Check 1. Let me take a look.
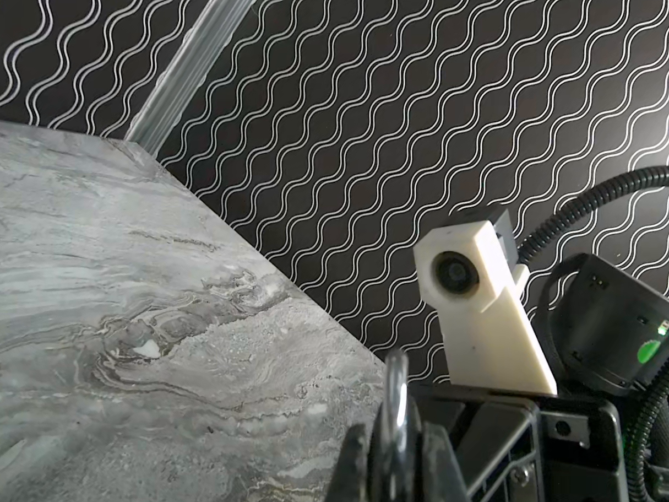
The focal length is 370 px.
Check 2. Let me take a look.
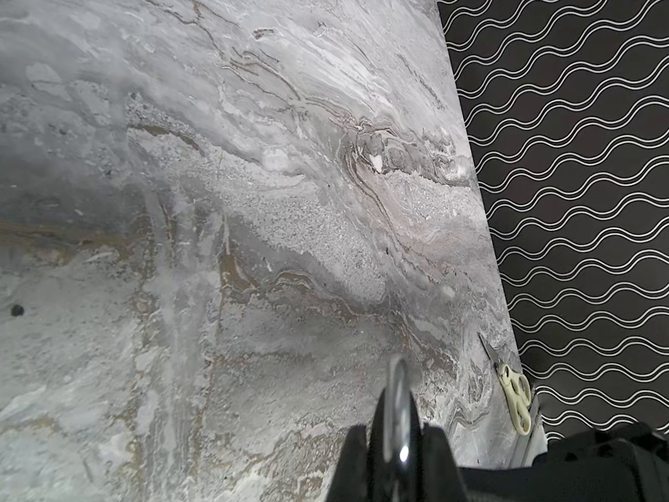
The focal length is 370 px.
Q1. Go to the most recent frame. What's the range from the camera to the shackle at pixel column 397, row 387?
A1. about 8 centimeters

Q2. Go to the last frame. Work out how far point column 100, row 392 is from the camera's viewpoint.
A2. about 18 centimeters

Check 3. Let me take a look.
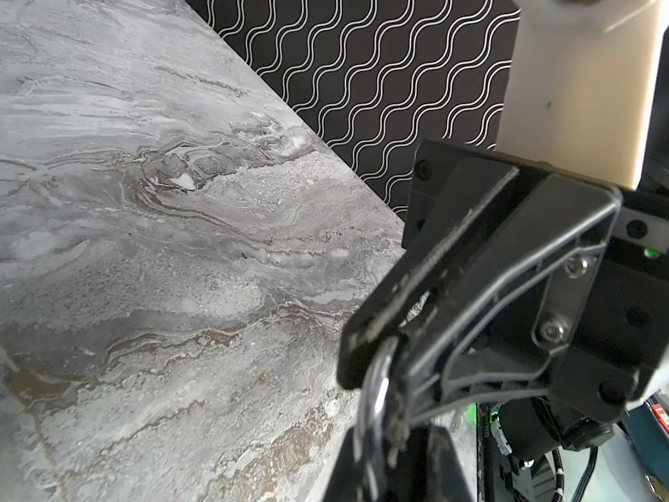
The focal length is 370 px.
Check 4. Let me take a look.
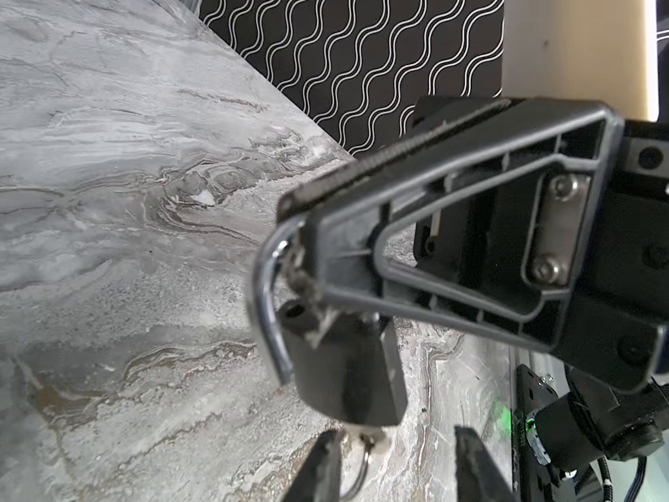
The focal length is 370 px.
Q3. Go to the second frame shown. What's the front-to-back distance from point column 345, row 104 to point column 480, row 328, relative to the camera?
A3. about 15 centimeters

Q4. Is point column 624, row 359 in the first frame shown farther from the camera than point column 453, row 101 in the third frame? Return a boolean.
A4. false

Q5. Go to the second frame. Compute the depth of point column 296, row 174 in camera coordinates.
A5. about 29 centimeters

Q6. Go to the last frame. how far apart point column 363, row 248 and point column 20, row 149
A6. about 35 centimeters

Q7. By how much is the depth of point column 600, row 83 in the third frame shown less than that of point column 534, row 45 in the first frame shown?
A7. 42 centimeters

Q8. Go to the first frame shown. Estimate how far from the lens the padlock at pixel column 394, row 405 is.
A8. about 8 centimeters

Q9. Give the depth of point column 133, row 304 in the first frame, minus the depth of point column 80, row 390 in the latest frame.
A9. 15 centimeters

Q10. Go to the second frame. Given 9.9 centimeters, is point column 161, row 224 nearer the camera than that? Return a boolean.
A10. false

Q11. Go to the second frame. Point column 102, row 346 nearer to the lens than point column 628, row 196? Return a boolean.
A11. true

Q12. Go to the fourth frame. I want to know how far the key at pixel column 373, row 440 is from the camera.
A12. about 10 centimeters

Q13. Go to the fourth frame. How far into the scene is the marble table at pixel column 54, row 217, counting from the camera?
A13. about 30 centimeters

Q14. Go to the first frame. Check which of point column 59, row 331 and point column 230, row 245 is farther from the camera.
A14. point column 230, row 245

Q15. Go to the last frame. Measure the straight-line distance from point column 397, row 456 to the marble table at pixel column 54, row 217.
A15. about 30 centimeters

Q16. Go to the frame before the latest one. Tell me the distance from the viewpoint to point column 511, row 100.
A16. about 12 centimeters

